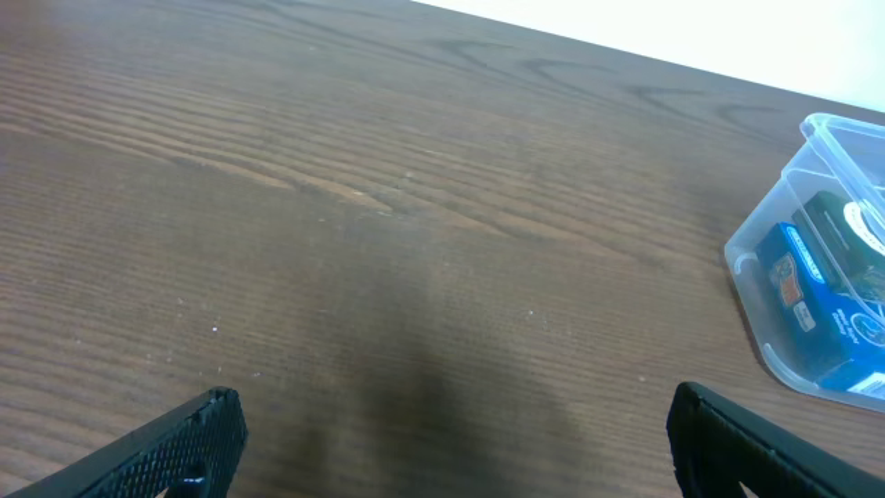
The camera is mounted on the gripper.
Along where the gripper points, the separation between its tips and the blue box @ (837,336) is 10.2 centimetres.
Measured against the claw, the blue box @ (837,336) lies right.
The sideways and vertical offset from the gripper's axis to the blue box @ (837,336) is 18.8 centimetres right and 5.9 centimetres down.
